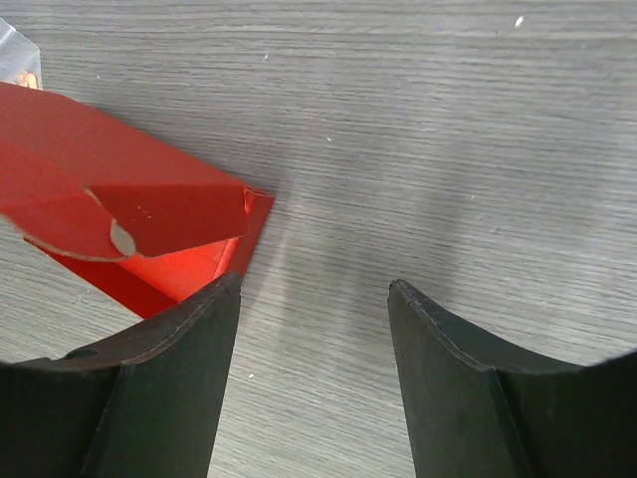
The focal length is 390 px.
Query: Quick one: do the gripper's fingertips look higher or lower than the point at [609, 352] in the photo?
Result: higher
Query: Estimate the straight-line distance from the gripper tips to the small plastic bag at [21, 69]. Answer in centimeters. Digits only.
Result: 23.9
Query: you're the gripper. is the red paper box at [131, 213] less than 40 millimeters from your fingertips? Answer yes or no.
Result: no
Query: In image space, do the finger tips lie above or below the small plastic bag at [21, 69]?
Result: below
